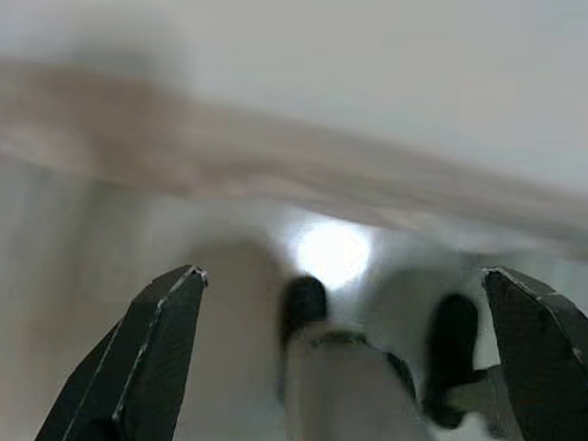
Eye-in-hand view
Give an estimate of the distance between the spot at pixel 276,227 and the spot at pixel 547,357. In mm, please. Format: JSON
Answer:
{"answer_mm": 569}
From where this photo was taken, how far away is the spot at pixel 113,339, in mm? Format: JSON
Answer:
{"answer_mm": 79}
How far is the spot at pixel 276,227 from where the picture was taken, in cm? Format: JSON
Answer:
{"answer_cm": 64.8}
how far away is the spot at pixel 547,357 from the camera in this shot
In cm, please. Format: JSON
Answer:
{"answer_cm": 8.3}
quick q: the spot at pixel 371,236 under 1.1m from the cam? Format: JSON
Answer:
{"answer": true}
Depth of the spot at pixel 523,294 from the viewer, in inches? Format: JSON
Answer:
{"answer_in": 3.7}
